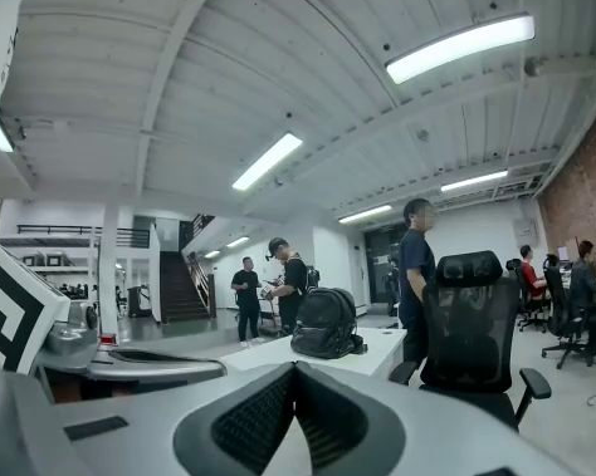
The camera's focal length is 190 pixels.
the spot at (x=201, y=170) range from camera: 2.71 meters.
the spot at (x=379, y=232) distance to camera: 5.10 meters.
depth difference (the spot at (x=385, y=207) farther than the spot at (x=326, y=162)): 0.99 meters.
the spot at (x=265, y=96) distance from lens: 1.70 meters.
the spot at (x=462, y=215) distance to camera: 3.56 meters.
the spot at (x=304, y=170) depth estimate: 2.75 meters.
